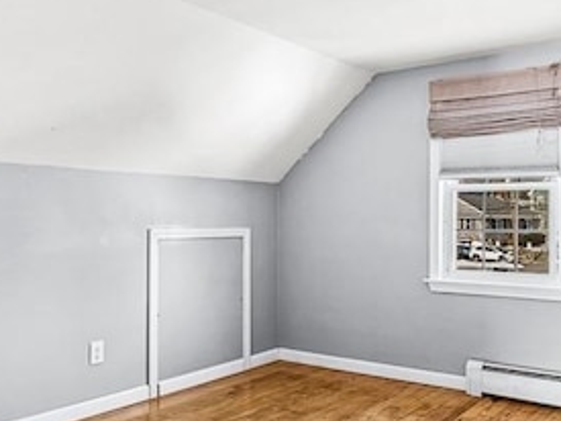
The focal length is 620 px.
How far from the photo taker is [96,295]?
3.90 m

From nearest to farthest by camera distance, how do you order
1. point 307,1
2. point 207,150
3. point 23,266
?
1. point 307,1
2. point 23,266
3. point 207,150

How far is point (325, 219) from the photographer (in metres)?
4.85

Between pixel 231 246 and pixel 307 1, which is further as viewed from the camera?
pixel 231 246

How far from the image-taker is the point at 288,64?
393cm

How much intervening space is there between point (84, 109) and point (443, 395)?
277 cm

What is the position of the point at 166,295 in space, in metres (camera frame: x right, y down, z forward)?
(-0.74, 0.57, 4.29)

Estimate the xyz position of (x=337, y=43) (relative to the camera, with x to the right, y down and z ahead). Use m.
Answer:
(0.36, -1.00, 3.76)

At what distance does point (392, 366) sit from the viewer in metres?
4.44

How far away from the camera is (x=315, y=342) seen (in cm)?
491

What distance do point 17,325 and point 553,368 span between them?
3.11 m

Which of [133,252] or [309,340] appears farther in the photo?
[309,340]

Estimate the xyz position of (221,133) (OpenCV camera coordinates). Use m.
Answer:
(-0.36, -0.50, 4.17)

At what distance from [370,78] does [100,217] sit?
2100mm

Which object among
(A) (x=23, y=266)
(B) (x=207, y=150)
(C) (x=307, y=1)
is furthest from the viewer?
(B) (x=207, y=150)

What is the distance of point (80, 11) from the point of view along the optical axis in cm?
280

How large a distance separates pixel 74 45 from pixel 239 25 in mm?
860

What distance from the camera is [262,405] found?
3.92 meters

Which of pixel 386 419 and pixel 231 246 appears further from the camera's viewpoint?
pixel 231 246

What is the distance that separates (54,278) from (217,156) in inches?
52.0

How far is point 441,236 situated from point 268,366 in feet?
5.69

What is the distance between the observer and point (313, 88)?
4.28m

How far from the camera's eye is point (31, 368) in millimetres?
3598
